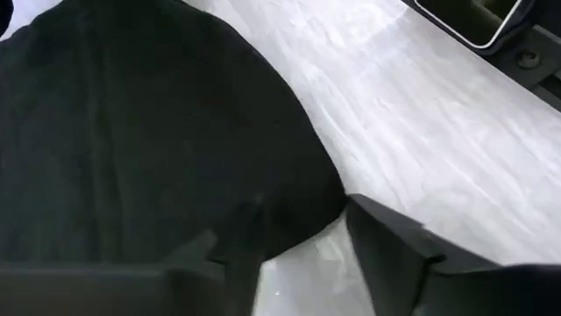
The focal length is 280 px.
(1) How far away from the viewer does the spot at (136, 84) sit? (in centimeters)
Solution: 16.5 centimeters
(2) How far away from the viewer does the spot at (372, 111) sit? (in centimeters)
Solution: 11.6 centimeters
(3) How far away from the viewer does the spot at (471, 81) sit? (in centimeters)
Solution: 10.8 centimeters
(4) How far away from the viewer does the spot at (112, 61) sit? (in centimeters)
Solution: 17.7 centimeters
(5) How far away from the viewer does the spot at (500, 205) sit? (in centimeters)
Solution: 9.3 centimeters
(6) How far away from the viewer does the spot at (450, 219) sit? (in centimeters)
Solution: 9.7 centimeters
